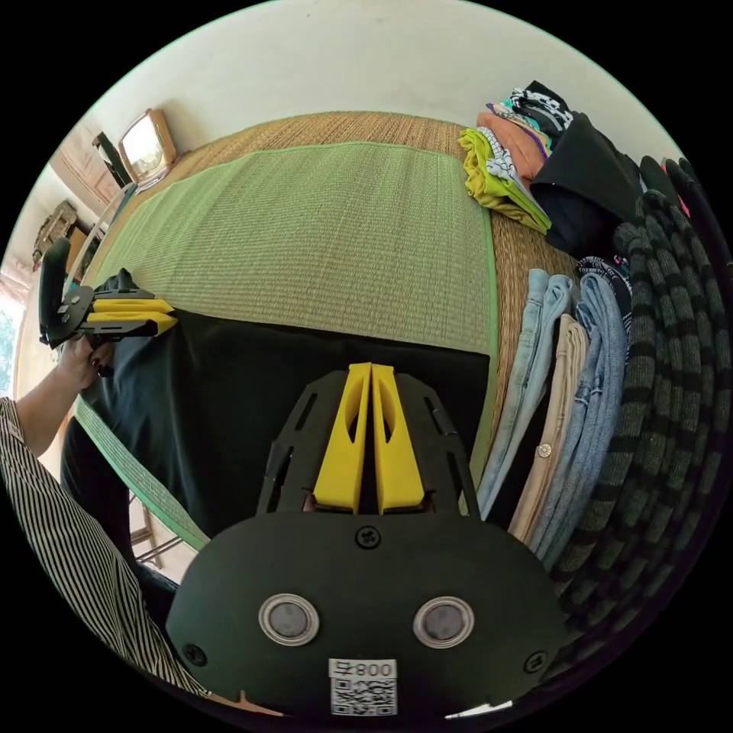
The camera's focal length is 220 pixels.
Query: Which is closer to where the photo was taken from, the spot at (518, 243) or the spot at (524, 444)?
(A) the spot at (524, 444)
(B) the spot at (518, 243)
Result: (A)
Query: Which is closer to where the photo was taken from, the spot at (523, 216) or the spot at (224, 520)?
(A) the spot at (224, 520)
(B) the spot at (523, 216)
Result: (A)
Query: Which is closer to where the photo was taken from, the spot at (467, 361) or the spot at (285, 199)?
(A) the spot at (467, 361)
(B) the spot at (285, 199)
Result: (A)
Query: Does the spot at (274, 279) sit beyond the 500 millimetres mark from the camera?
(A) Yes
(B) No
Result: (B)
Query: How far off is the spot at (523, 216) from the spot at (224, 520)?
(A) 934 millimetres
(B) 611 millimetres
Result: (B)
